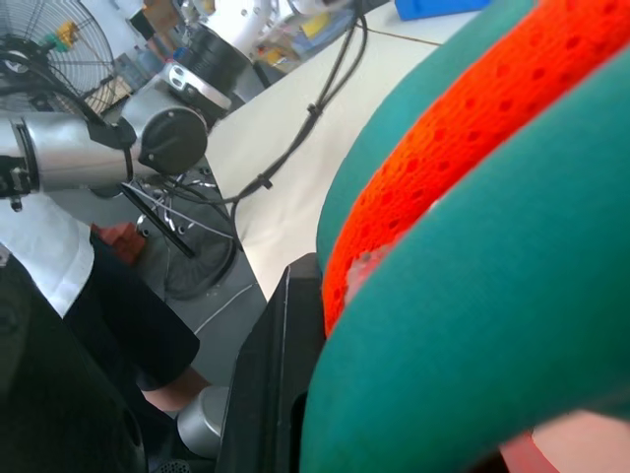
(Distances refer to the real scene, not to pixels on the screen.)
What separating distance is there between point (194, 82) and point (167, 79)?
2.5 cm

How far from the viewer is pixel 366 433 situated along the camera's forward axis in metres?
0.051

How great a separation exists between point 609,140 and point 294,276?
56 mm

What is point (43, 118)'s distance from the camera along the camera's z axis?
305 millimetres

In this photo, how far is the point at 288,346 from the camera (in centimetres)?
6.5

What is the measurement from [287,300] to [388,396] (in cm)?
2.9

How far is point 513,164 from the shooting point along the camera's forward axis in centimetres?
4.8

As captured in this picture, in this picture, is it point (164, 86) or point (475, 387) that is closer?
point (475, 387)

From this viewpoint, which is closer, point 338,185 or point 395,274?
point 395,274

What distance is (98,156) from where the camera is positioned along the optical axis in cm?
31.8

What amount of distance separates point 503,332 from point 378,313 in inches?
0.61

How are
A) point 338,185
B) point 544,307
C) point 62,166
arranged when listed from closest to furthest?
1. point 544,307
2. point 338,185
3. point 62,166

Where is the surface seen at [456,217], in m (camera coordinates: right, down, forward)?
(0.019, -0.002, 0.049)

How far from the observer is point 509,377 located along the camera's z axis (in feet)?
0.157

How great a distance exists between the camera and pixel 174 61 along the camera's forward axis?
0.335 m

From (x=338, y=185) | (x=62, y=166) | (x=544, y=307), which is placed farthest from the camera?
(x=62, y=166)

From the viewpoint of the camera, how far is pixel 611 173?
4.4 cm

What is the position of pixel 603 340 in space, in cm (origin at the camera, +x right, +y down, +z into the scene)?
(3.6, 1.3, 4.7)

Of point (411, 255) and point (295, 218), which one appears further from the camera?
point (295, 218)

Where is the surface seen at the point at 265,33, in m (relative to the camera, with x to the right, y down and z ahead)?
(-0.040, -0.180, 0.342)

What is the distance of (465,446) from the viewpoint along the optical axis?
0.166 feet

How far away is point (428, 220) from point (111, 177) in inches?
13.36
